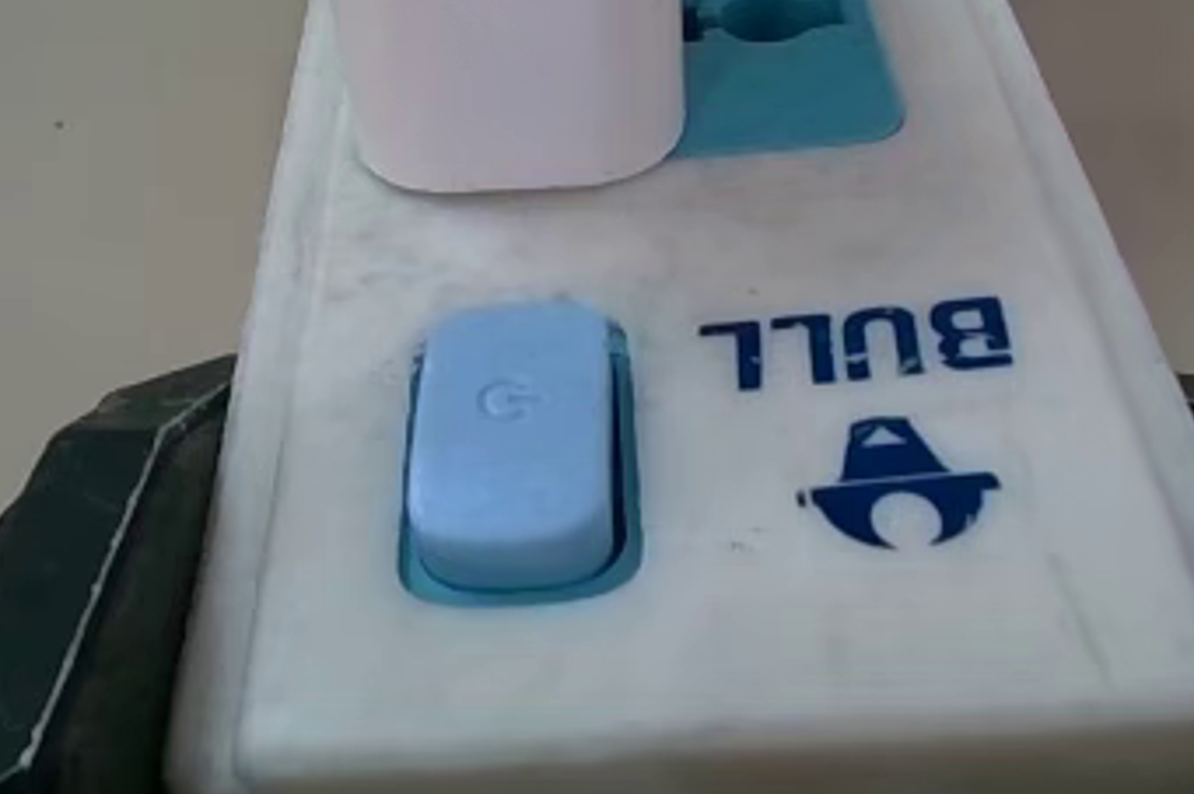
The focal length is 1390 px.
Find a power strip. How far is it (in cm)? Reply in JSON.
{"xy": [936, 659], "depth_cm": 6.7}
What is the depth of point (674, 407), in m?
0.078
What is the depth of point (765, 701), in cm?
6.6
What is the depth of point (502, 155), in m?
0.090
